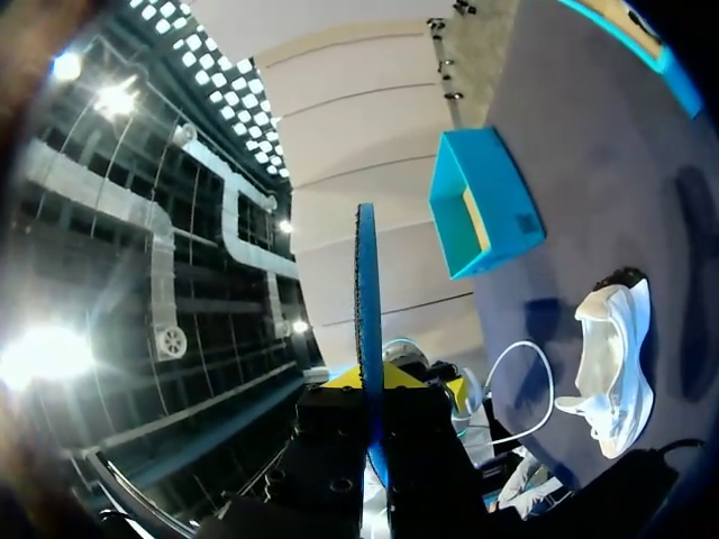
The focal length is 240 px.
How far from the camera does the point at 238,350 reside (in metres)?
4.742

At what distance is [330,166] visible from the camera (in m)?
2.146

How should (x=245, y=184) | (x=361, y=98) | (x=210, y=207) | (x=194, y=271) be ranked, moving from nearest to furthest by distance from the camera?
1. (x=361, y=98)
2. (x=194, y=271)
3. (x=210, y=207)
4. (x=245, y=184)

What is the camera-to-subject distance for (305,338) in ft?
21.860

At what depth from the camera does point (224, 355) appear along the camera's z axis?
4.284m

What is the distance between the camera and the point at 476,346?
1.964 meters

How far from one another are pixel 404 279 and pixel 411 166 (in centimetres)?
111.6

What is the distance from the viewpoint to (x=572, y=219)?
29.8 cm

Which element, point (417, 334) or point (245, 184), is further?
point (245, 184)

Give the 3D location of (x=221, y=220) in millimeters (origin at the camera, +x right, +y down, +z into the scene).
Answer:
(-3661, -1321, 4663)

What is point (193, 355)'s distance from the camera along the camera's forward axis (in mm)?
3466

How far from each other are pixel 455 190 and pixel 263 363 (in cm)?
630.3

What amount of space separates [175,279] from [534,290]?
5175 mm

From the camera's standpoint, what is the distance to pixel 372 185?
82.31 inches

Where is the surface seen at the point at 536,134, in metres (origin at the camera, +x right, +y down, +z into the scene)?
(0.304, -0.269, 0.311)

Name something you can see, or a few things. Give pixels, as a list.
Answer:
- insole [365, 291]
- shoe [613, 359]

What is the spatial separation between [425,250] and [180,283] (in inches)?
179.04

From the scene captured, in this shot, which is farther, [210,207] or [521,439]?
[210,207]
